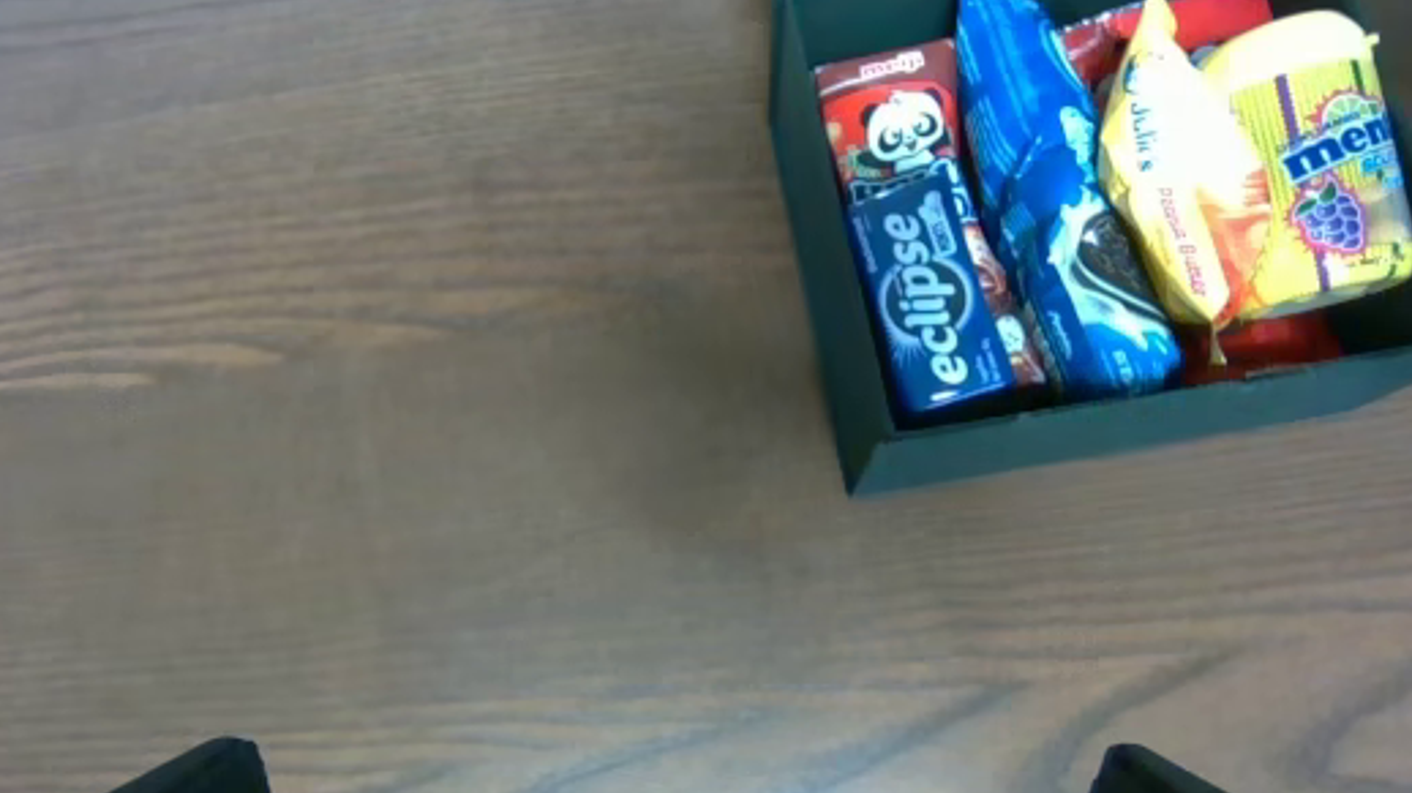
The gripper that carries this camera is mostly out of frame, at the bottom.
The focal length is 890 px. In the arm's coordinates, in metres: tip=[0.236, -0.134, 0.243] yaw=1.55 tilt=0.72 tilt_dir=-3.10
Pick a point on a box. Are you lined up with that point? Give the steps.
Box: pixel (1410, 328)
Spot straight below the gripper: (701, 737)
Gap right in the image ≈ 0.247 m
Gap up in the image ≈ 0.140 m
Image right, in the arm's axes = (cos(yaw), sin(yaw)) = (cos(1.55), sin(1.55)) = (0.021, 1.000)
Image up, in the arm's axes = (-sin(yaw), cos(yaw)) = (-1.000, 0.021)
Move = gap right × image right + gap up × image up = 0.247 × (0.021, 1.000) + 0.140 × (-1.000, 0.021) = (-0.135, 0.250) m
Goal = tip + move = (0.236, -0.134) + (-0.135, 0.250) = (0.101, 0.116) m
Length of the move = √((-0.135)² + 0.250²) = 0.284 m
Lined up (within 0.02 m)? 0.284 ≥ 0.02, so no
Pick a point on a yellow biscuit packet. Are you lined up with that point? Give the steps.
Yellow biscuit packet: pixel (1181, 164)
Spot straight below the gripper: (701, 737)
Gap right in the image ≈ 0.159 m
Gap up in the image ≈ 0.184 m
Image right, in the arm's axes = (cos(yaw), sin(yaw)) = (cos(1.55), sin(1.55)) = (0.021, 1.000)
Image up, in the arm's axes = (-sin(yaw), cos(yaw)) = (-1.000, 0.021)
Move = gap right × image right + gap up × image up = 0.159 × (0.021, 1.000) + 0.184 × (-1.000, 0.021) = (-0.181, 0.163) m
Goal = tip + move = (0.236, -0.134) + (-0.181, 0.163) = (0.055, 0.029) m
Length of the move = √((-0.181)² + 0.163²) = 0.244 m
Lined up (within 0.02 m)? 0.244 ≥ 0.02, so no
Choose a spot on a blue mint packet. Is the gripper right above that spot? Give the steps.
Blue mint packet: pixel (1064, 249)
Spot straight below the gripper: (701, 737)
Gap right in the image ≈ 0.129 m
Gap up in the image ≈ 0.168 m
Image right, in the arm's axes = (cos(yaw), sin(yaw)) = (cos(1.55), sin(1.55)) = (0.021, 1.000)
Image up, in the arm's axes = (-sin(yaw), cos(yaw)) = (-1.000, 0.021)
Move = gap right × image right + gap up × image up = 0.129 × (0.021, 1.000) + 0.168 × (-1.000, 0.021) = (-0.165, 0.133) m
Goal = tip + move = (0.236, -0.134) + (-0.165, 0.133) = (0.071, -0.001) m
Length of the move = √((-0.165)² + 0.133²) = 0.212 m
Lined up (within 0.02 m)? 0.212 ≥ 0.02, so no
